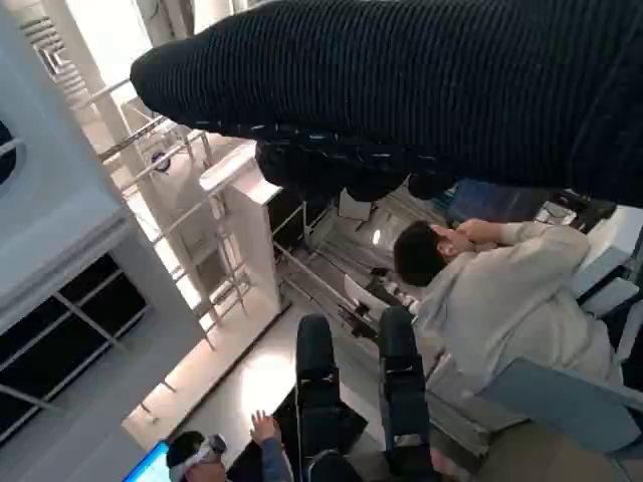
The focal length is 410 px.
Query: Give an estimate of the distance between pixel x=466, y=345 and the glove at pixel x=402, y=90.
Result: 115.5 cm
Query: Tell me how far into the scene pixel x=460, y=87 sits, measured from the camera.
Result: 6.8 cm
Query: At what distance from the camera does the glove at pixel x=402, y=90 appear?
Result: 7.1 cm
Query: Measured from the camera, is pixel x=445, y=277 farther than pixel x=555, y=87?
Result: yep
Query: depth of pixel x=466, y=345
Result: 111.1 cm
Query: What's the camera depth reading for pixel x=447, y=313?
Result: 113.3 cm
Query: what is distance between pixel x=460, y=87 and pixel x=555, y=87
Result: 1.4 cm
